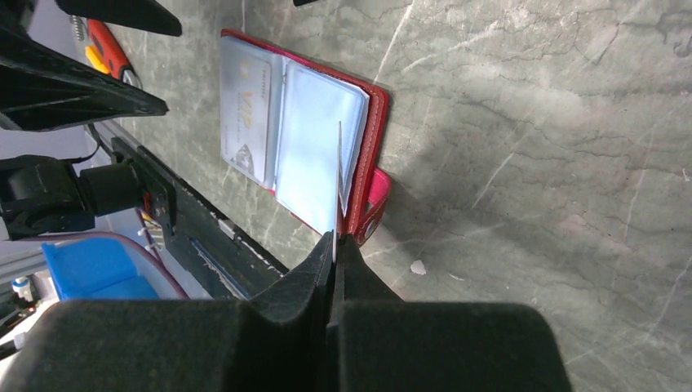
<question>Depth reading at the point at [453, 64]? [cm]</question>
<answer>15.0 cm.</answer>
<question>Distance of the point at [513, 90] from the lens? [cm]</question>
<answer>13.6 cm.</answer>
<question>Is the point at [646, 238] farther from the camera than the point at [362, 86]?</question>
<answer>No.</answer>
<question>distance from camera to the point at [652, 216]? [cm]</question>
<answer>11.7 cm.</answer>
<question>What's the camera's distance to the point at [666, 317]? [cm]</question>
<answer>12.1 cm.</answer>
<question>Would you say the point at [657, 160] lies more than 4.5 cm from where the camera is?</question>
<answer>Yes.</answer>
